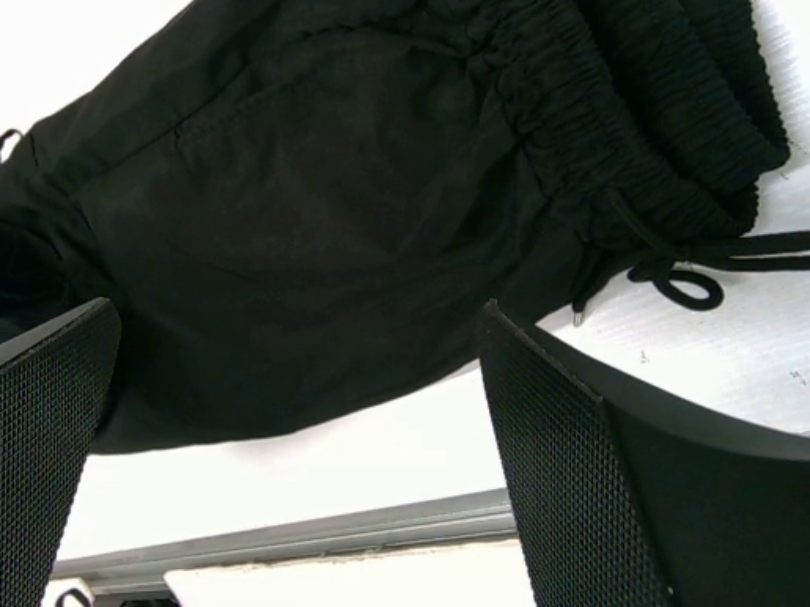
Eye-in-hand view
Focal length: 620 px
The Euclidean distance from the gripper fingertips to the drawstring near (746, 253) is 156 mm.
